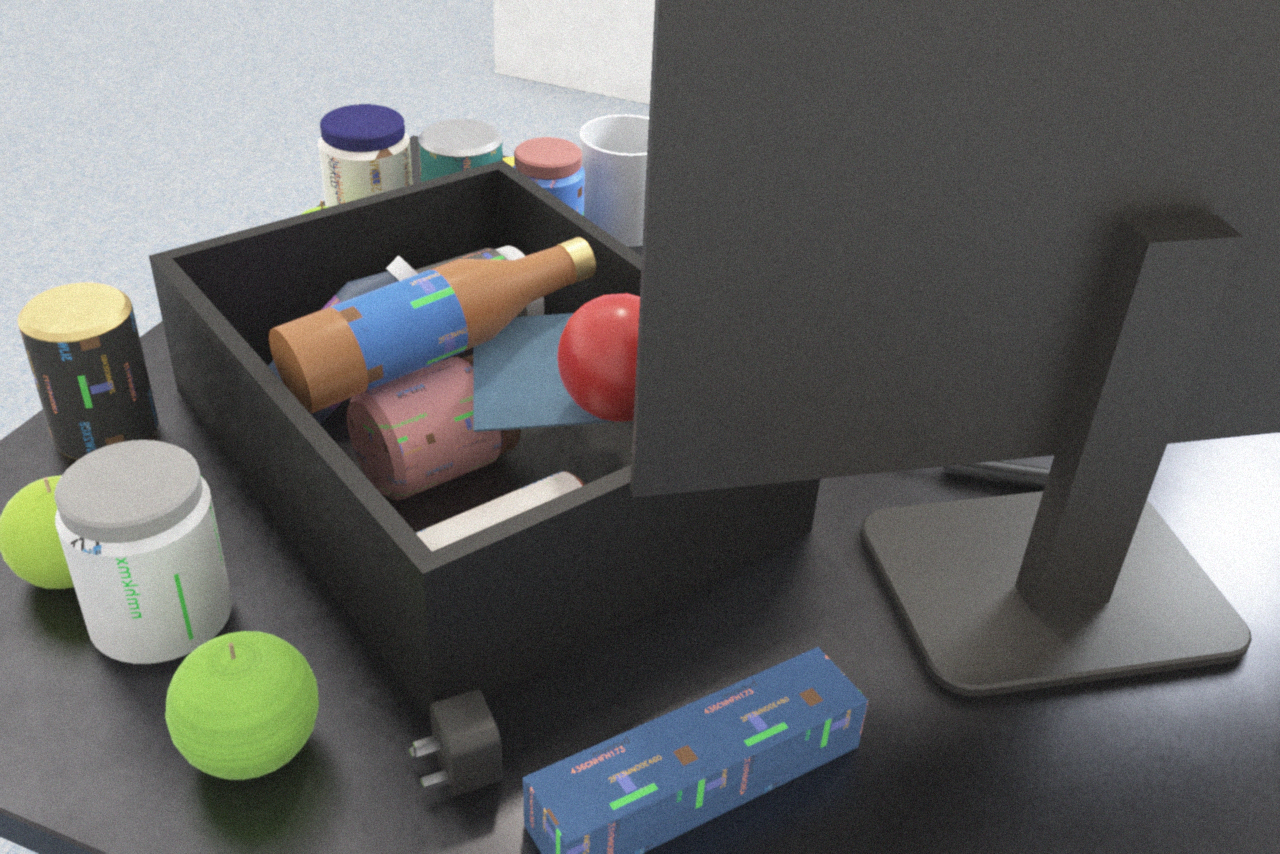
<question>How far is the can at (88, 367) from me, looking through this camera?
(a) 34.4 inches (b) 20.6 inches (c) 7.4 inches (d) 12.4 inches</question>
<answer>a</answer>
<question>Camera distance of the jar at (143, 550)?
(a) 28.3 inches (b) 18.3 inches (c) 11.8 inches</question>
<answer>a</answer>
<question>Would you say the bottle at (415, 322) or the spot at (552, 306) is farther from the camera?
(a) the bottle at (415, 322) (b) the spot at (552, 306)</question>
<answer>b</answer>
<question>From the camera, how far is the spot at (151, 11)?
(a) 74.6 inches (b) 161.3 inches (c) 16.0 inches (d) 34.5 inches</question>
<answer>b</answer>
<question>What depth does the camera see the spot at (453, 748) at?
(a) 14.6 inches (b) 26.9 inches</question>
<answer>b</answer>
<question>What's the camera depth reading for the spot at (249, 565)?
(a) 68.9 inches (b) 33.3 inches (c) 142.5 inches</question>
<answer>b</answer>
<question>How far is the spot at (99, 511) from me, looking through this camera?
(a) 28.1 inches (b) 43.7 inches</question>
<answer>a</answer>
